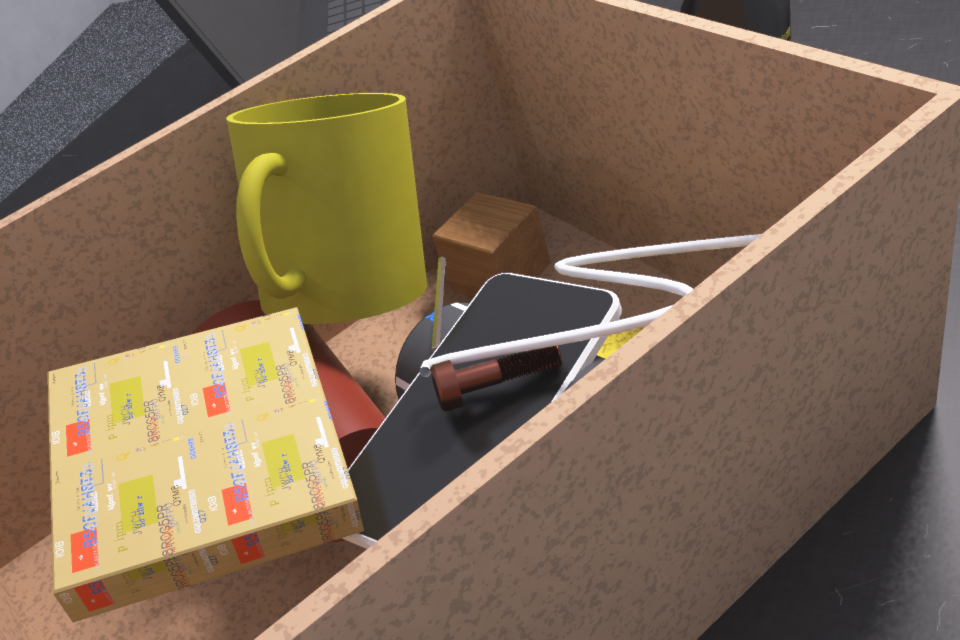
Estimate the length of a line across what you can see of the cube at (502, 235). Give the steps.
Real size ≈ 6.3 cm
Edges: (439, 256), (540, 224)
Apparent size = √((540 − 439)² + (256 − 224)²) = 106 px
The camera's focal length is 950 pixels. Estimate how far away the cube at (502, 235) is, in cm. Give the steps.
Distance = focal length × real size ÷ apparent size = 950 × 6.3 ÷ 106 = 56.5 cm
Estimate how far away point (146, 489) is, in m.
0.343
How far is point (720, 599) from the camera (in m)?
0.391
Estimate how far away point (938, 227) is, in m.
0.368
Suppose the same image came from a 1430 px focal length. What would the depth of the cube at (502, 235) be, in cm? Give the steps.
Distance = focal length × real size ÷ apparent size = 1430 × 6.3 ÷ 106 = 85.0 cm
